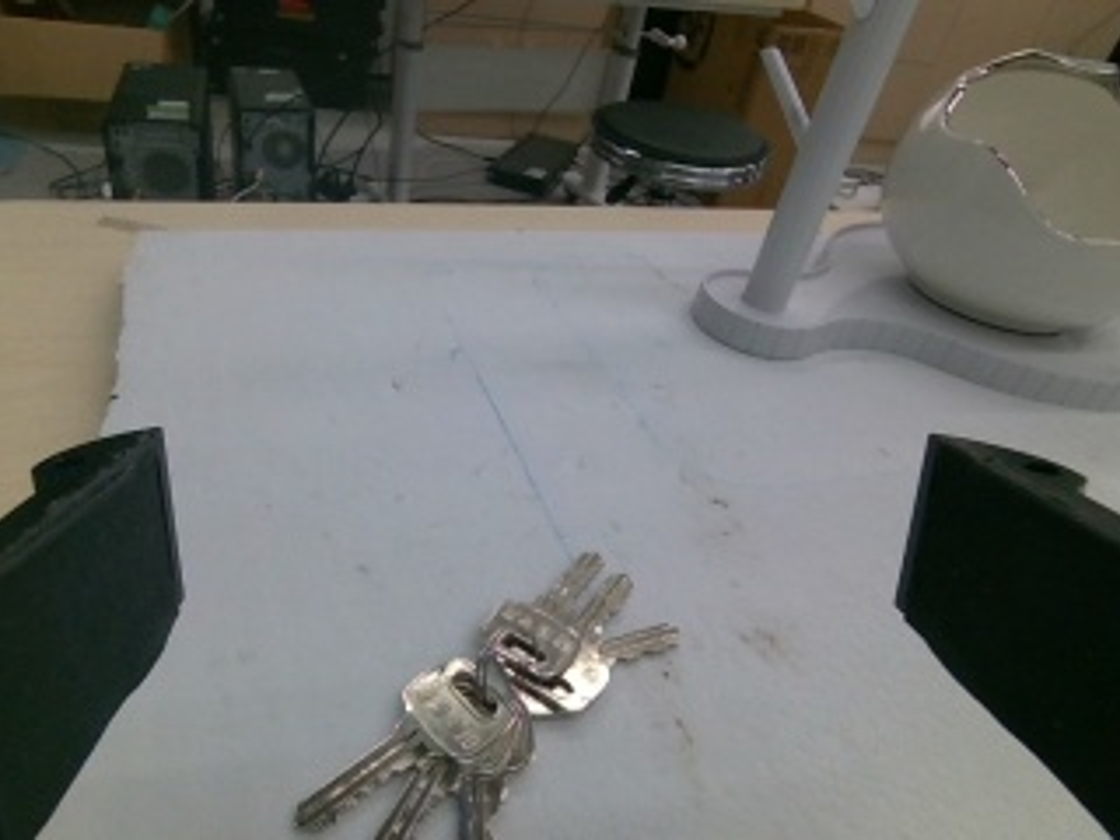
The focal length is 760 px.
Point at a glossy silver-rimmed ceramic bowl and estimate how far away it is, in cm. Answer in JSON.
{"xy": [1048, 173], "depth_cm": 38.4}
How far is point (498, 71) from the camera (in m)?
2.278
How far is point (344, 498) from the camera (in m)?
0.235
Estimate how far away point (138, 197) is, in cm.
140.7
